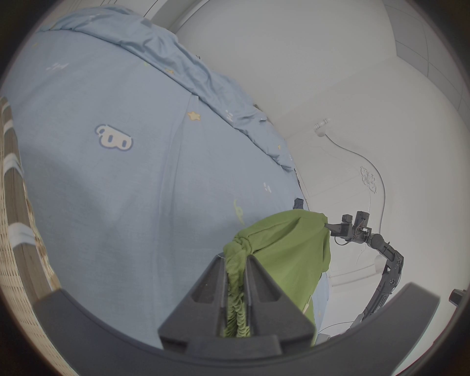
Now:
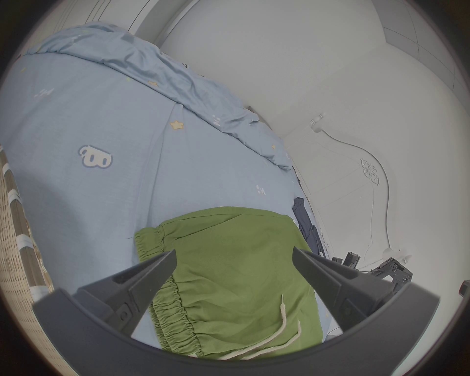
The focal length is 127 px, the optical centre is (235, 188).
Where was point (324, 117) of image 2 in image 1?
[329, 123]
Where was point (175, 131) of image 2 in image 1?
[193, 121]
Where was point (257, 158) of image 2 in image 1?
[264, 156]
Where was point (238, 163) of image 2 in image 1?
[248, 160]
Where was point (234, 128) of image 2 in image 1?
[245, 125]
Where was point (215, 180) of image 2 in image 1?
[230, 174]
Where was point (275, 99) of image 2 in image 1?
[281, 100]
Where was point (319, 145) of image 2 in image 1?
[321, 149]
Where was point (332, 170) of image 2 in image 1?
[331, 175]
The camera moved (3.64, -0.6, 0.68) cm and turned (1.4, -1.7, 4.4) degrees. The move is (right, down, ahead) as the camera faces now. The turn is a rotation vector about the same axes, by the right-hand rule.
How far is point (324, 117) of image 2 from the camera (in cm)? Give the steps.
Same point in image 1: (329, 123)
Lens distortion: too large to triangulate
Depth ≈ 98.7 cm
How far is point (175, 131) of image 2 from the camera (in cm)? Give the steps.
Same point in image 1: (193, 121)
Lens distortion: too large to triangulate
Depth ≈ 25.2 cm
